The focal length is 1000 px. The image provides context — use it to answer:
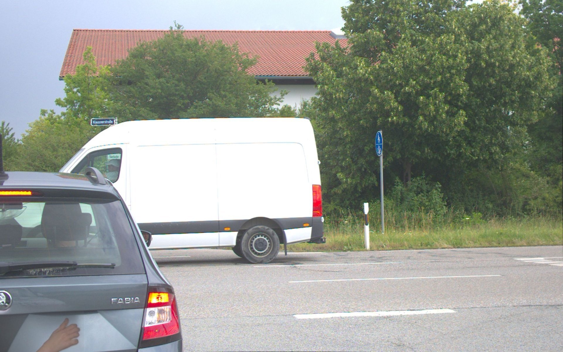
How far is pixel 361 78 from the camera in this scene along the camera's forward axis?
1149 inches

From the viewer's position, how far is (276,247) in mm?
17905

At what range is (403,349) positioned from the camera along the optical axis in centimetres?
834

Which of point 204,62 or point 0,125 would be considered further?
point 0,125

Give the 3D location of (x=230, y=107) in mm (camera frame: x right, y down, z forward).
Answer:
(-1746, -2293, 35611)

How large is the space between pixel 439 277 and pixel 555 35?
25626 mm

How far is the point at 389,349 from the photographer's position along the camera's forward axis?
832 centimetres

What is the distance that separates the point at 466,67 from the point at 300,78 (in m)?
18.3

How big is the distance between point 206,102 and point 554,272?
2166 centimetres

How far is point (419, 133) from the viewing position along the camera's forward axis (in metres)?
29.5

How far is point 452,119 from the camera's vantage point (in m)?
29.0

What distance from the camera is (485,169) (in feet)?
102

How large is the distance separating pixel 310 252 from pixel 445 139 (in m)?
13.2

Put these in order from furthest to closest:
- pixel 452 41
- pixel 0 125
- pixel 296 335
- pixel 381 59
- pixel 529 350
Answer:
pixel 0 125, pixel 381 59, pixel 452 41, pixel 296 335, pixel 529 350

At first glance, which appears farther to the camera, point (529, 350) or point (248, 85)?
point (248, 85)

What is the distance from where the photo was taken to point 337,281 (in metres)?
14.2

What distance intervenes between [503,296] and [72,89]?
106ft

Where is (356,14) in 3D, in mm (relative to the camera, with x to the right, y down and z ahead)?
(2509, -5085, 32671)

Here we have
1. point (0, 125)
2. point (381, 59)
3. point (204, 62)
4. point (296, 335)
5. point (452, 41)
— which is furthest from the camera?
point (0, 125)

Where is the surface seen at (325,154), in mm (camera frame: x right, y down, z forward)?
(825, -325, 18092)

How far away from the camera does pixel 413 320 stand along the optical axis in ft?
32.4

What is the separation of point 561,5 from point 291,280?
88.8ft

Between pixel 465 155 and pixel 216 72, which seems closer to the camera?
pixel 465 155
